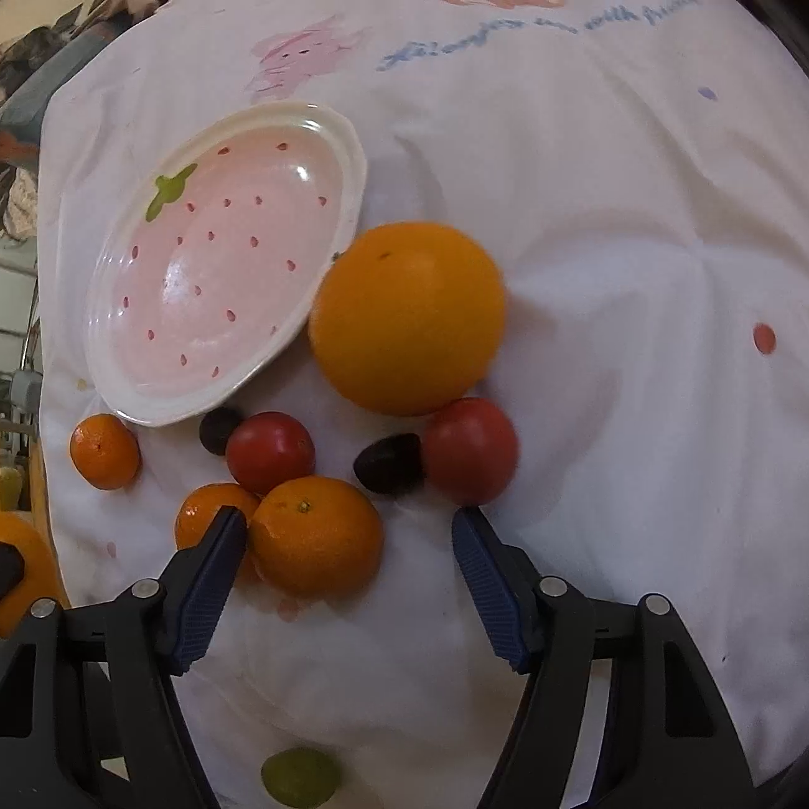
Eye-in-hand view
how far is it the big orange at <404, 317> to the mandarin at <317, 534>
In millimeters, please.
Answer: It comes to 66 millimeters.
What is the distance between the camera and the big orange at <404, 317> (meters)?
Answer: The depth is 0.093 meters.
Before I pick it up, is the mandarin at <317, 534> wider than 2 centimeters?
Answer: Yes
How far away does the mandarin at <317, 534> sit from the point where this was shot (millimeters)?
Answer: The depth is 108 millimeters.
